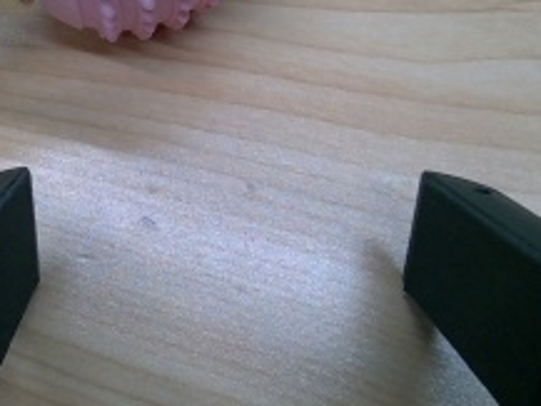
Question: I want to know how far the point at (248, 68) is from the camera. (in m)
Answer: 0.128 m from the camera.

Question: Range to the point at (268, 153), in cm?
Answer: Depth: 11.9 cm.

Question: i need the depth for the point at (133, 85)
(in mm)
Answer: Somewhere near 121 mm.

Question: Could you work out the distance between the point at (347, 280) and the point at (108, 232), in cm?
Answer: Close to 4.7 cm.

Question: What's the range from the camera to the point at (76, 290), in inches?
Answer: Around 3.9 in.

